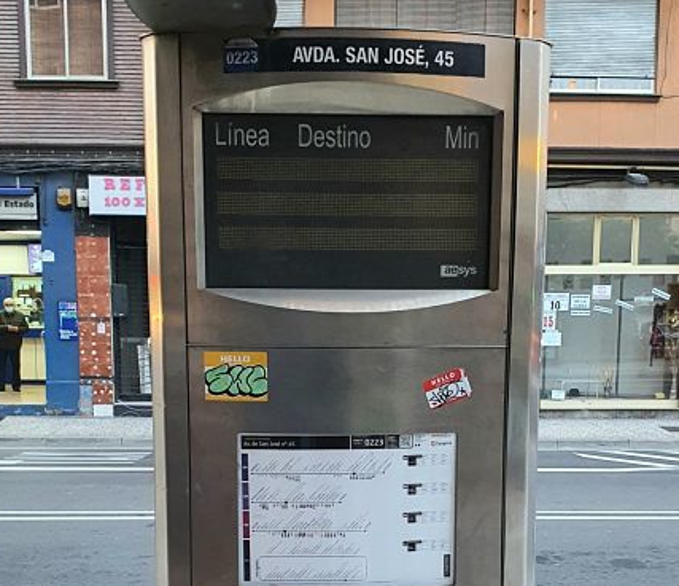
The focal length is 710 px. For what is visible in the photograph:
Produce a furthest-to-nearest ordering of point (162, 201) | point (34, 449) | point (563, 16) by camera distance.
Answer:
point (563, 16) > point (34, 449) > point (162, 201)

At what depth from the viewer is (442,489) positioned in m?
1.87

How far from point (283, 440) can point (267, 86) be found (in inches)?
34.7

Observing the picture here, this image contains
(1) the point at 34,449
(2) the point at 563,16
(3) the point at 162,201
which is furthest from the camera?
(2) the point at 563,16

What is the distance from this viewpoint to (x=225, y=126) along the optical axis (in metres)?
1.72

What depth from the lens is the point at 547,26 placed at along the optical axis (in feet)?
36.8

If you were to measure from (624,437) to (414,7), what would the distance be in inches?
290

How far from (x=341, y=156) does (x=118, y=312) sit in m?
10.1

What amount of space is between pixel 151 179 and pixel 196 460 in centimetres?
72

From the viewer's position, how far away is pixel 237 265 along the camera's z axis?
1.77m

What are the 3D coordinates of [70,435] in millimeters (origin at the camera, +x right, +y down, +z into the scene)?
(-3747, 1969, 10053)

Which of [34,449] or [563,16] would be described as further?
[563,16]

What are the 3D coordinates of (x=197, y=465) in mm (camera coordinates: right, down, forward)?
(-361, 437, 1846)

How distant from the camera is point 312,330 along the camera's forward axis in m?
1.76

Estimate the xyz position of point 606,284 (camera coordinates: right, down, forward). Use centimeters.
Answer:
(445, -15, 1178)

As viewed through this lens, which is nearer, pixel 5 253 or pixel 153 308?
pixel 153 308

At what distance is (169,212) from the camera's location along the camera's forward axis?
5.69 feet

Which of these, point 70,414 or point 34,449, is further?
point 70,414

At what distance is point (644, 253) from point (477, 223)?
11011 mm

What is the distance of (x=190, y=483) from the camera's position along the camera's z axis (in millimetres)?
1855

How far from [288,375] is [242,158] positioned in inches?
21.6

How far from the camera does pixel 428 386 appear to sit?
1794 millimetres

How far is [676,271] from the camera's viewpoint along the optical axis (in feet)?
38.4
